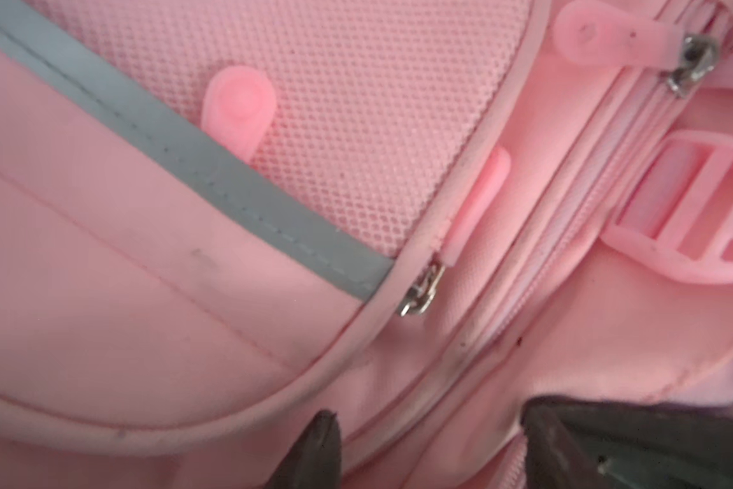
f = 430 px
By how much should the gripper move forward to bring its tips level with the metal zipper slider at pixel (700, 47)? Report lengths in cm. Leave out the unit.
4.0
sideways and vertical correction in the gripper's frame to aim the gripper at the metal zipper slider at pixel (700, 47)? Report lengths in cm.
right by 6.2 / up by 7.0
